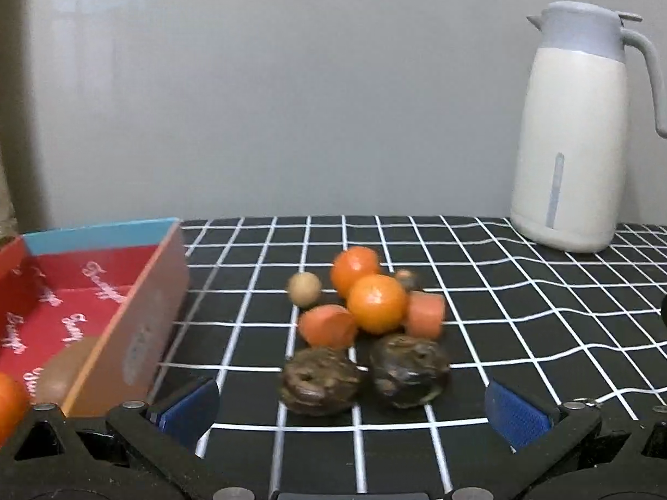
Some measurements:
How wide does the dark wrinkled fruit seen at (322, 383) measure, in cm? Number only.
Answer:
4.0
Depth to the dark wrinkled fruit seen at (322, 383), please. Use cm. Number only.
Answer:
19.2
